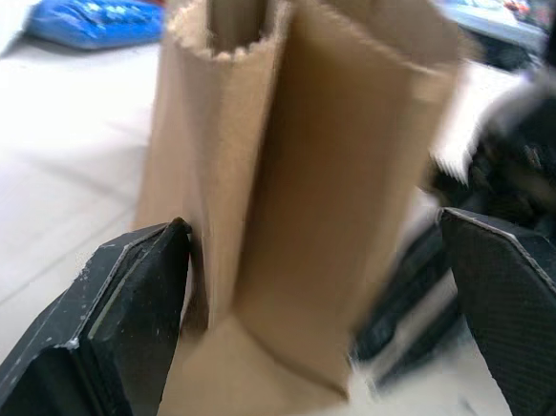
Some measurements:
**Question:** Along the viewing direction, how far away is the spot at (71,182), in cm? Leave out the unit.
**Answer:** 23.3

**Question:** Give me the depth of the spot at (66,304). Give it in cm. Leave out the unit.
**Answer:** 6.1

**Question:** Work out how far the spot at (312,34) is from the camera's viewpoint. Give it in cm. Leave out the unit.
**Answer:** 6.9

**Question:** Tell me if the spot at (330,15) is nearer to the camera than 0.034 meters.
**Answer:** no

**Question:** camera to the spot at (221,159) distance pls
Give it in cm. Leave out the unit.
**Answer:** 6.8

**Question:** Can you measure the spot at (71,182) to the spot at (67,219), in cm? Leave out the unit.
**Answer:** 3.5

